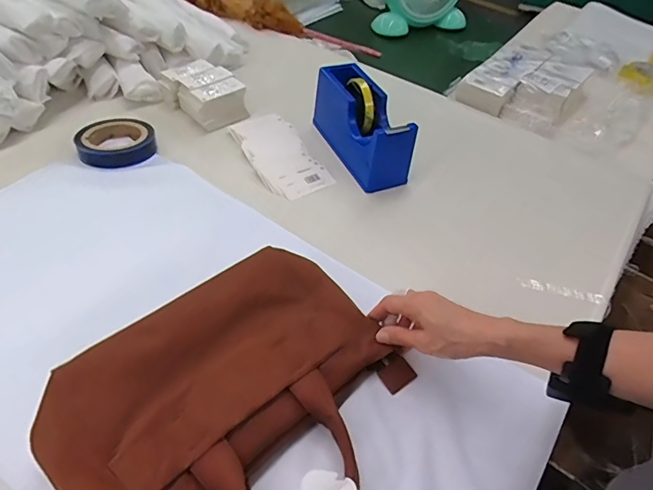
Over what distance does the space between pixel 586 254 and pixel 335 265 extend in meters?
0.615

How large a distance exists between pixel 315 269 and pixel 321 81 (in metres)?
0.373

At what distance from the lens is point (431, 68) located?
1181mm

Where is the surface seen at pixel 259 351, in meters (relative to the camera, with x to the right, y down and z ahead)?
(-0.065, 0.102, 0.448)

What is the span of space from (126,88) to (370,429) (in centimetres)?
67.9

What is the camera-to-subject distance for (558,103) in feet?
2.903

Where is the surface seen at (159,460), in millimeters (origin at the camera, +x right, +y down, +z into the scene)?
(-135, 174, 378)

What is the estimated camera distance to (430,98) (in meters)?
0.914

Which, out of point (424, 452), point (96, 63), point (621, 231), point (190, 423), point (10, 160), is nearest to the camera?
point (190, 423)

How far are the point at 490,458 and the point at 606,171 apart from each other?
2.079 feet

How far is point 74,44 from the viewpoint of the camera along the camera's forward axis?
0.772 metres

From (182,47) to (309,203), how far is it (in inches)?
16.46

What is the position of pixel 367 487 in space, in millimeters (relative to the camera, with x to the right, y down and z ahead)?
(37, 219, 421)

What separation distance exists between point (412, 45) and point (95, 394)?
1.090 metres

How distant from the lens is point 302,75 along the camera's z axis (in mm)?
1046

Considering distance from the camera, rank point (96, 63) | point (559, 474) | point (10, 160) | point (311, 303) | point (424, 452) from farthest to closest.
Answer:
point (96, 63), point (10, 160), point (559, 474), point (311, 303), point (424, 452)

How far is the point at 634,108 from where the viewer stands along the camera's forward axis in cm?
88.9

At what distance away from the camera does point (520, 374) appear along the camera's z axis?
474 millimetres

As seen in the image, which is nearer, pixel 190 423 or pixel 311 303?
pixel 190 423

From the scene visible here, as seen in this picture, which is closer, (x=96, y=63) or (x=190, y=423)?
(x=190, y=423)

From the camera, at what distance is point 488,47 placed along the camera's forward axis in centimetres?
114.0

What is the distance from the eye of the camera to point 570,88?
88.8 centimetres

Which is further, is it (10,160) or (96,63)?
(96,63)
